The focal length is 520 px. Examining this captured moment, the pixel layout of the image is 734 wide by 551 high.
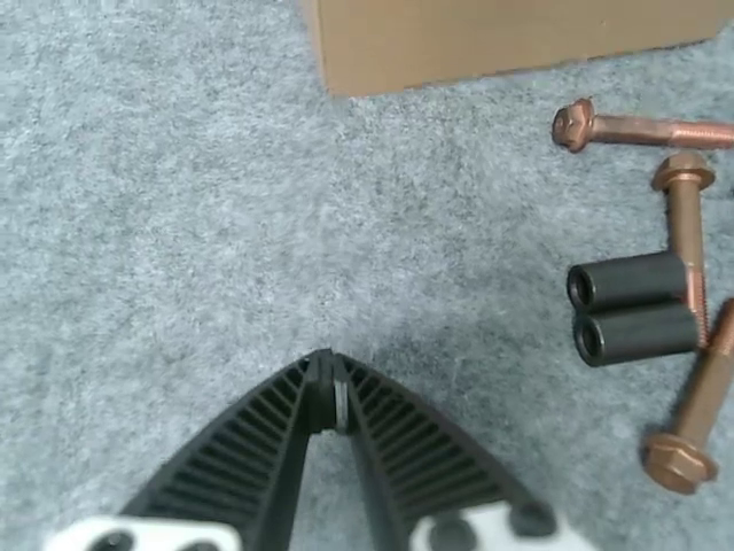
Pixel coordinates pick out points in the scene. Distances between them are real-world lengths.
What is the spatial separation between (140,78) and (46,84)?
40 millimetres

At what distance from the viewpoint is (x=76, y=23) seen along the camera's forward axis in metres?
0.241

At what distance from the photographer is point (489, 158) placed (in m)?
0.213

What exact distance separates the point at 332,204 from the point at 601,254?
0.104 meters

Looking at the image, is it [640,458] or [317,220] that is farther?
[317,220]

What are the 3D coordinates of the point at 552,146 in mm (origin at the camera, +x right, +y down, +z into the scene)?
(78, -54, 217)

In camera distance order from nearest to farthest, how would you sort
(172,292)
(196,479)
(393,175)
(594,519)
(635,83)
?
1. (196,479)
2. (594,519)
3. (172,292)
4. (393,175)
5. (635,83)

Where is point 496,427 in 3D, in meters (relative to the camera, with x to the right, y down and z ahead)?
(0.042, 0.049, 0.168)

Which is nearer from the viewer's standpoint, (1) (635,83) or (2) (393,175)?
(2) (393,175)

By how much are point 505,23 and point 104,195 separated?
0.562 feet

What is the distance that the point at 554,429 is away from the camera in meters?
0.169

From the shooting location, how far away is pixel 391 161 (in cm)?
21.2

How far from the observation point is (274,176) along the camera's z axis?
207 mm

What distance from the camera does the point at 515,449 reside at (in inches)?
6.52

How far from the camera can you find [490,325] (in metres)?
0.183

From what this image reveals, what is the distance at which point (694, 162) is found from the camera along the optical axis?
0.195 metres

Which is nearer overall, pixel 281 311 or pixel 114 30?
pixel 281 311

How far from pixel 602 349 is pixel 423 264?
6.6cm

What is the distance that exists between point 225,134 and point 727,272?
0.203 meters

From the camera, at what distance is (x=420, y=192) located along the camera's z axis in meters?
0.205

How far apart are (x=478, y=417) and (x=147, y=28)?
0.223 m

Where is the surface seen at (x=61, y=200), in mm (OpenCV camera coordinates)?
(-117, -29, 200)

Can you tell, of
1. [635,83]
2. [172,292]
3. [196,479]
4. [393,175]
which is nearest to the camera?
[196,479]
